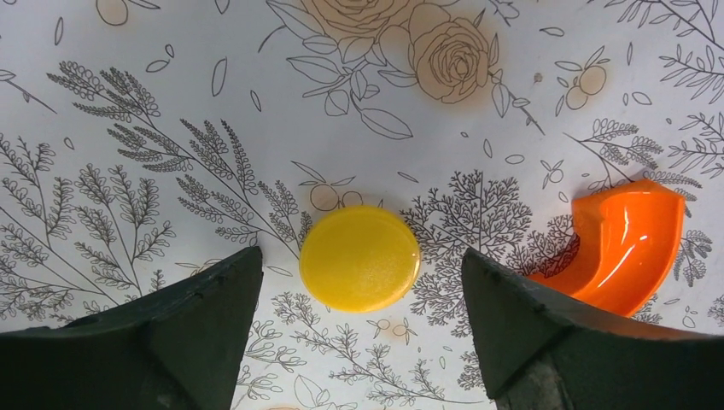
What's the camera depth reading for the surface at (271, 184)?
Options: 6.7 cm | 29.0 cm | 13.9 cm

13.9 cm

checking depth order, the surface at (422, 174) or the surface at (152, 333) nearer the camera?
Options: the surface at (422, 174) | the surface at (152, 333)

the surface at (152, 333)

So is the surface at (166, 198) further from the camera than 32 cm, would you say?
Options: No | Yes

No

Say the depth of the surface at (583, 207).
Options: 29.4 cm | 116.2 cm | 58.4 cm | 14.8 cm

14.8 cm

What is the depth value of the surface at (375, 242)?
Options: 7.8 cm | 2.1 cm | 4.1 cm | 14.8 cm

14.8 cm

Estimate the camera's range to the surface at (48, 237).
Options: 14.1 cm | 8.2 cm

14.1 cm

distance from the surface at (271, 184) to the surface at (583, 207)?
Options: 7.8 cm | 4.9 cm | 19.7 cm | 12.4 cm

12.4 cm

How far is the surface at (152, 333) from the surface at (375, 242)?
Options: 4.5 cm | 34.9 cm | 8.9 cm | 17.7 cm

8.9 cm

